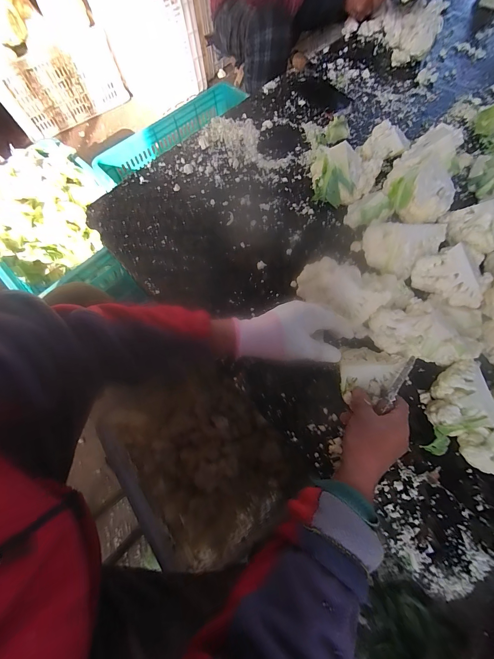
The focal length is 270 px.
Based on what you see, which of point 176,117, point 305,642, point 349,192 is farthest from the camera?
point 176,117

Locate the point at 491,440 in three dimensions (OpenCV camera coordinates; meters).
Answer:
(0.318, 0.144, 0.350)

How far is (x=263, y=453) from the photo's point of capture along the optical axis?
1.879 ft

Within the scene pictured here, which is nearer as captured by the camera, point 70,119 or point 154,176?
point 154,176

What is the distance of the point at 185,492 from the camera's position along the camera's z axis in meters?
0.55

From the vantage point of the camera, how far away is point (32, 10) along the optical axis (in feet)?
3.48

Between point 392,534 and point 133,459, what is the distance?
474 millimetres

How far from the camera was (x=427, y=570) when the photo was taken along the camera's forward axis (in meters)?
0.35

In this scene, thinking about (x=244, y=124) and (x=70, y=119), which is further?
(x=70, y=119)

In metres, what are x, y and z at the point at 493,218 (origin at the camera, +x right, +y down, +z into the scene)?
(0.389, -0.175, 0.427)

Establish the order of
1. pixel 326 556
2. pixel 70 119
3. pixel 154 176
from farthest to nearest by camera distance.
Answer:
pixel 70 119 > pixel 154 176 > pixel 326 556

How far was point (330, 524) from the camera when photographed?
25.7 centimetres

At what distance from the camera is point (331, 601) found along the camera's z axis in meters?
0.23

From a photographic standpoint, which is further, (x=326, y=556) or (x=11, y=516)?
(x=326, y=556)

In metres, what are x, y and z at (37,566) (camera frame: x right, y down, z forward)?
(-0.135, 0.152, 0.174)

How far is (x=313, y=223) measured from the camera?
1.755ft

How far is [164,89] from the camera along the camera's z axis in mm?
1330

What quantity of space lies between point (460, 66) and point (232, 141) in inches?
25.50

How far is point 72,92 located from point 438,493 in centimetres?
185.1

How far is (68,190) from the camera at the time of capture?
74.6 cm

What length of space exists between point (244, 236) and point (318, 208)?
16.5 centimetres

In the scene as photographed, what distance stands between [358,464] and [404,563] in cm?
19.2

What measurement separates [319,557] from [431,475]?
0.23 m
